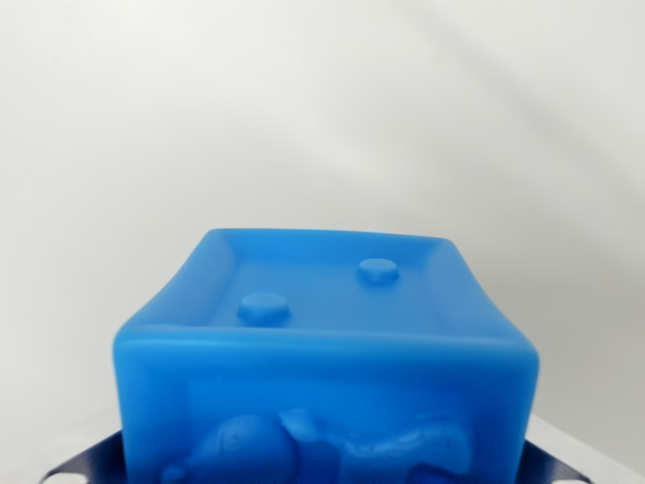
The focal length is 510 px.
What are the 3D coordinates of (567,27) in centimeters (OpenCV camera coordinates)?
(10.8, -9.8, 23.3)

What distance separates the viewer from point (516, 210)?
0.256 meters

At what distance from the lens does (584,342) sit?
0.902 feet

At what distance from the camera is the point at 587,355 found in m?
0.277

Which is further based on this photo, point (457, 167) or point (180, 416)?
point (457, 167)

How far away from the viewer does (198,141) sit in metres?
0.246

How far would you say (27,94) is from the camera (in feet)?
0.789

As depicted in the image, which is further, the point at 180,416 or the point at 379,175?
the point at 379,175

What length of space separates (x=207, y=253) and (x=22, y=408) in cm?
25.6

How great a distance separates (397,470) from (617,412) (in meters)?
0.269

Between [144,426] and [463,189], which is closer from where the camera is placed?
[144,426]

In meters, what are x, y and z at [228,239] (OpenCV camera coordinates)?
(-0.021, -0.001, 0.103)

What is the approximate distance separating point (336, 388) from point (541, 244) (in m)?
0.219

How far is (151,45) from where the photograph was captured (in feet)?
0.771

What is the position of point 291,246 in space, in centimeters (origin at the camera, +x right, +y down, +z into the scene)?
(-0.8, 0.1, 10.3)

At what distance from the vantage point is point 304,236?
10.4cm

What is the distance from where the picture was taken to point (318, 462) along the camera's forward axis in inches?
2.89

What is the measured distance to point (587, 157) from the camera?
0.249 m

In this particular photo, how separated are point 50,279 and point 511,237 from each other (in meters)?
0.237

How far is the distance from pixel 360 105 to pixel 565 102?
0.097 m

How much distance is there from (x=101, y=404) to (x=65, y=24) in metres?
0.196
